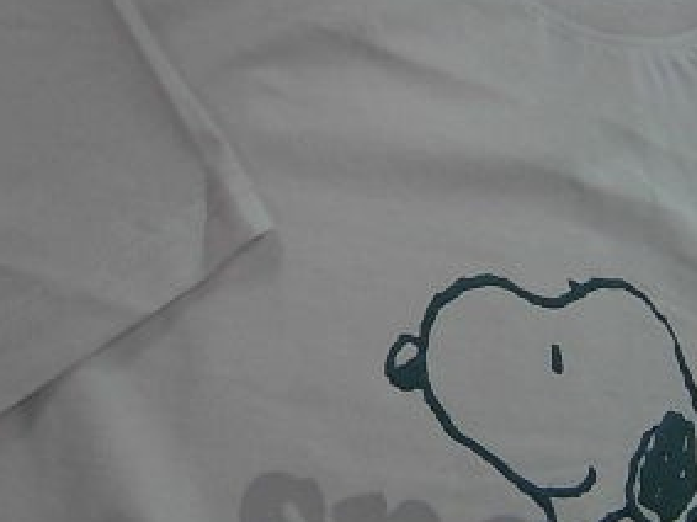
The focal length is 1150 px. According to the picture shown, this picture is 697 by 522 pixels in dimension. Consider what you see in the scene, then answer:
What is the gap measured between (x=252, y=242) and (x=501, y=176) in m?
0.09

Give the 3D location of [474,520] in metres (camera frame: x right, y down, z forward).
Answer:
(0.035, 0.073, 0.328)

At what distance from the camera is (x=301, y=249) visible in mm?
319

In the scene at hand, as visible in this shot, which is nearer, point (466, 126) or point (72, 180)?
point (72, 180)

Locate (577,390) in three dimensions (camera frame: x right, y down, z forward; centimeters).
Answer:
(7.0, 3.9, 35.8)

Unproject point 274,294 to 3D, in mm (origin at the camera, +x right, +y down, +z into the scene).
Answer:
(-20, 9, 311)

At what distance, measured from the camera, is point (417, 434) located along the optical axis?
325 millimetres

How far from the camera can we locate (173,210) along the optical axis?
0.30 meters

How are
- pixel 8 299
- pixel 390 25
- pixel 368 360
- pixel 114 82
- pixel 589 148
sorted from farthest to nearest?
pixel 589 148 > pixel 390 25 > pixel 368 360 > pixel 114 82 > pixel 8 299

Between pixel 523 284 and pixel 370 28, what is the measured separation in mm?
91

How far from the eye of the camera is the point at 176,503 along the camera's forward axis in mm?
282

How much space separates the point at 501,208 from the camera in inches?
14.13

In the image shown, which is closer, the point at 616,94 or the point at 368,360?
the point at 368,360

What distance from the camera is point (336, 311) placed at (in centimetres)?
32.0

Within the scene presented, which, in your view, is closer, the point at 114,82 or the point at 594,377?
the point at 114,82

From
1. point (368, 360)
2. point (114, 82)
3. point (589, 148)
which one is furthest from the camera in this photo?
point (589, 148)

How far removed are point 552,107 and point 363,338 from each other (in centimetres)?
11.1

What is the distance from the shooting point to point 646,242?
0.39 metres

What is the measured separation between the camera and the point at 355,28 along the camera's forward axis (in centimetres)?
34.6

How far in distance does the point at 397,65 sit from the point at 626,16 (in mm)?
104

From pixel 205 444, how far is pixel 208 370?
19mm

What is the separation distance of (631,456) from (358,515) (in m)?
0.10

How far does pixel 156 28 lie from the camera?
31.0 cm
